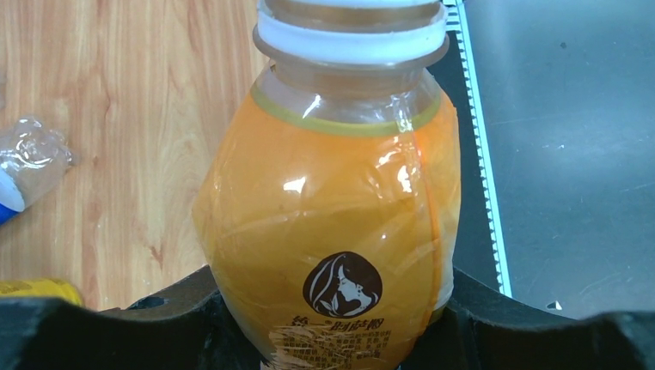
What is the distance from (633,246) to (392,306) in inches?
17.11

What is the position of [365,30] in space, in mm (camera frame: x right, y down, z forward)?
(5, -22, 52)

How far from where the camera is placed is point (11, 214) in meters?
0.333

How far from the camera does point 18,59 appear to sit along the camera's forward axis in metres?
0.378

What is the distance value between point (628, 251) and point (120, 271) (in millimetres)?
505

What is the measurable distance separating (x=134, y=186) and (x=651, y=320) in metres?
0.395

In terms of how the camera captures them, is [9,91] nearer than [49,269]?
No

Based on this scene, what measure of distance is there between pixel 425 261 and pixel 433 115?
25 mm

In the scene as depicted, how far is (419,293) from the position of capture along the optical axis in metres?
0.065

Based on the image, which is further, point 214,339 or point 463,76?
point 463,76

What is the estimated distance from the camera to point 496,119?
15.28 inches

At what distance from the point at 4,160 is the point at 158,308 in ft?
1.186

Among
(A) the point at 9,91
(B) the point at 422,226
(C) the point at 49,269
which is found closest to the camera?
(B) the point at 422,226

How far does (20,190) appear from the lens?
1.097 feet

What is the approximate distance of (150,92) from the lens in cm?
37.9

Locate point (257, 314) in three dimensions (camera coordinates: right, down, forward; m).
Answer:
(-0.013, 0.024, 0.068)

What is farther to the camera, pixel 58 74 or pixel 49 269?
pixel 58 74

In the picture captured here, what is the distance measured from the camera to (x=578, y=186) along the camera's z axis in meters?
0.380

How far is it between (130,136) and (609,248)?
49.8cm

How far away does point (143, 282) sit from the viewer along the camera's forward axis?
13.77 inches

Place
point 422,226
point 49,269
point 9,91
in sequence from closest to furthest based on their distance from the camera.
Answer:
point 422,226 → point 49,269 → point 9,91

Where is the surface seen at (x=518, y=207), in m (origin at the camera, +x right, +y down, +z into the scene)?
(0.196, 0.023, 0.374)

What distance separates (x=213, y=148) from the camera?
1.220 ft
